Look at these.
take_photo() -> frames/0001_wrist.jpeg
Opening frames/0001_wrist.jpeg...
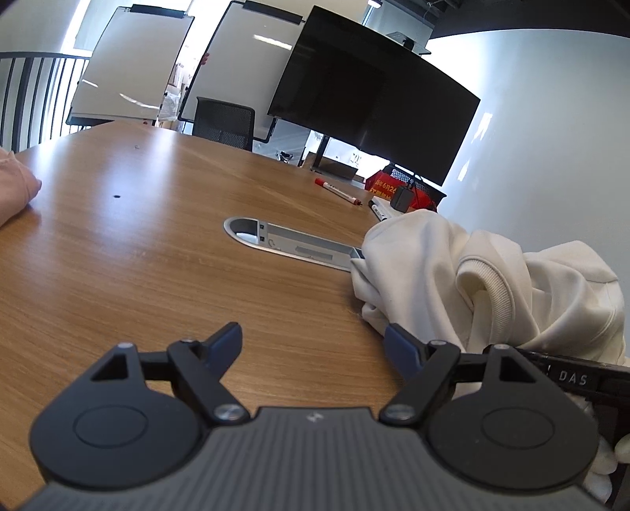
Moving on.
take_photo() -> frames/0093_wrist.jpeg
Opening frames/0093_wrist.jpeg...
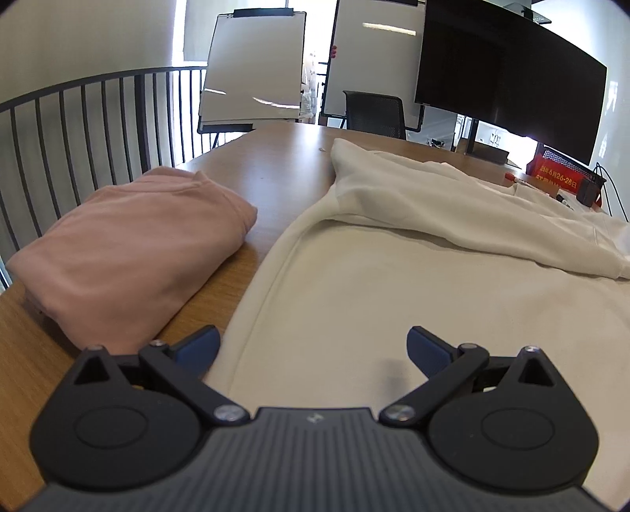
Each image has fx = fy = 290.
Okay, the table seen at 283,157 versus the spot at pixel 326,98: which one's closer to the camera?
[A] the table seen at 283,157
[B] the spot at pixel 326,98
[A]
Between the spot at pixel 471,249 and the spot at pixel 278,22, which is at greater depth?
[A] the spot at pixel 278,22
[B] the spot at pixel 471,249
[A]
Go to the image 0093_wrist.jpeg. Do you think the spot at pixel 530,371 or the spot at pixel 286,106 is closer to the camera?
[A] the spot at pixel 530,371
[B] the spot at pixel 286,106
[A]
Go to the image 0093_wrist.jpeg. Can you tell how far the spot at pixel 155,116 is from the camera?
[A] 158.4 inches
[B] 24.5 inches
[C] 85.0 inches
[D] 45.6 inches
[D]
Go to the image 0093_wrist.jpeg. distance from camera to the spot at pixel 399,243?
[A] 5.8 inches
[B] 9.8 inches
[B]
